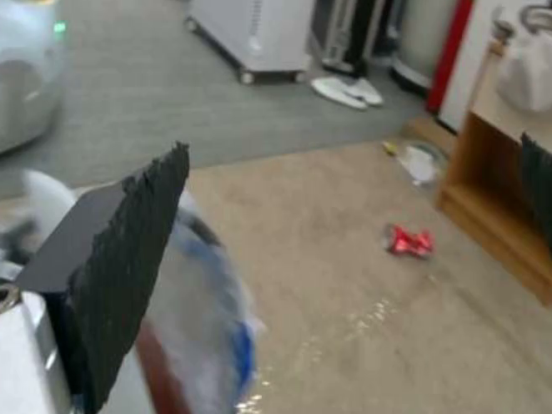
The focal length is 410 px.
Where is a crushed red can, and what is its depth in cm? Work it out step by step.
Position in the image: (398, 240)
Edge pixels: (384, 237), (433, 247)
Apparent size = √((433 - 384)² + (247 - 237)²) = 50 px
True size ≈ 13.7 cm
Distance from the camera = focal length × true size / apparent size = 410 × 13.7 / 50 = 112.3 cm
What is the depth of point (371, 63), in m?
2.448
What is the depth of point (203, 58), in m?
1.779
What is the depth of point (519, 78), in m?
1.089
